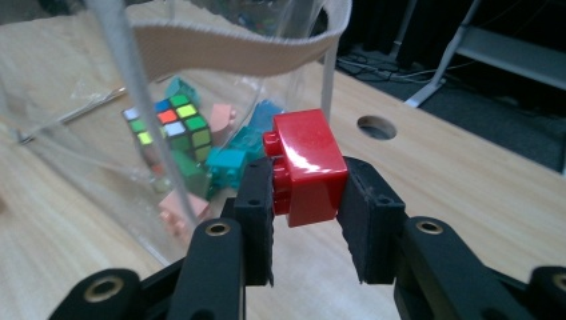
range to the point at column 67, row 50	424 millimetres
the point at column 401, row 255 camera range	72 millimetres
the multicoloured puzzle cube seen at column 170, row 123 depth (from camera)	238 millimetres
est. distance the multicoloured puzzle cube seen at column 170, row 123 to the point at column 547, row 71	1848 millimetres
